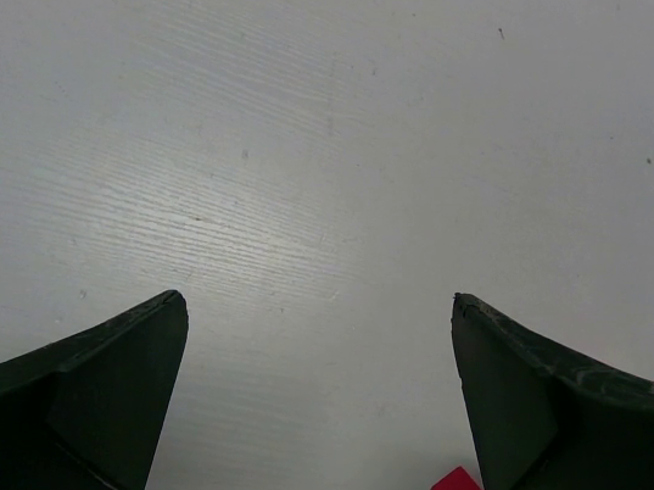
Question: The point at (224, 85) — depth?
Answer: 12.0 inches

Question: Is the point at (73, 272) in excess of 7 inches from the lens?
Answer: yes

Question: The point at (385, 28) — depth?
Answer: 14.2 inches

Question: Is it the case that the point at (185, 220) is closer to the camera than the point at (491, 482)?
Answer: no

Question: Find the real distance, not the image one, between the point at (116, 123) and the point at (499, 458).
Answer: 10.3 inches

